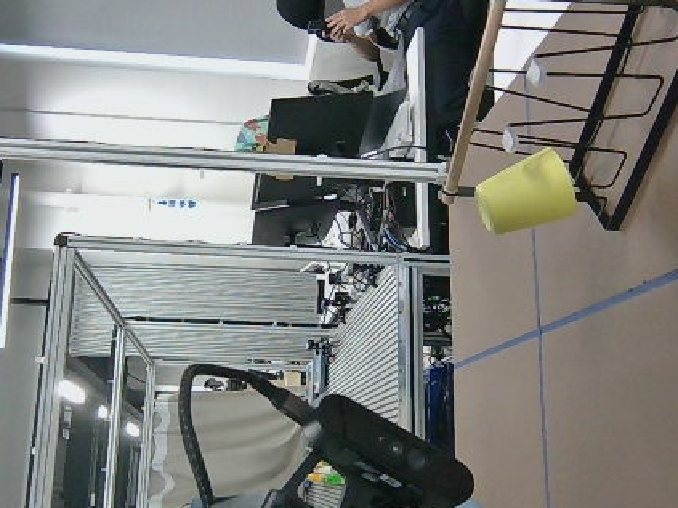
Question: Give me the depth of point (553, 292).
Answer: 98.3 cm.

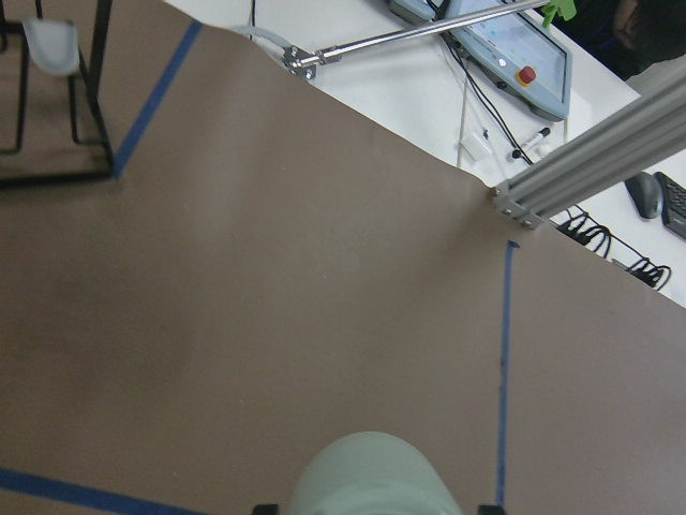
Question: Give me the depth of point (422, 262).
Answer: 50.4 cm.

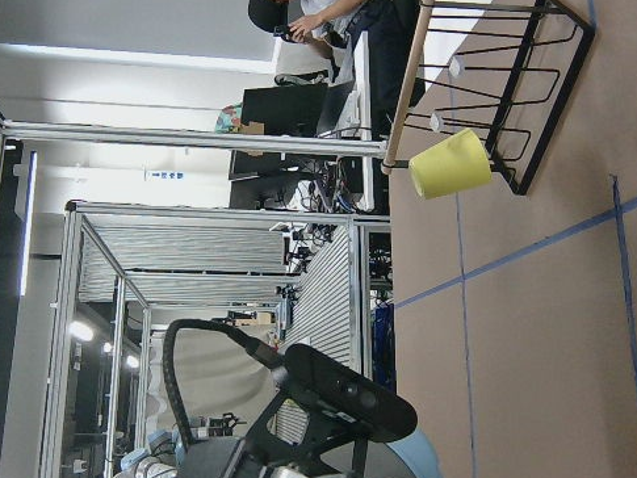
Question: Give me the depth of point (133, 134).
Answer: 134.5 cm.

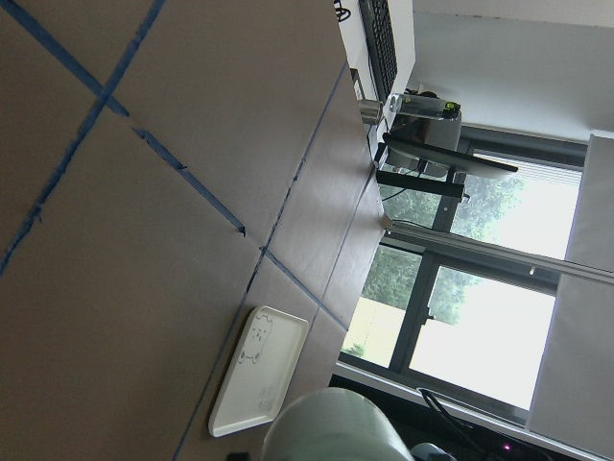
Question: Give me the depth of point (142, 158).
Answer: 42.7 cm.

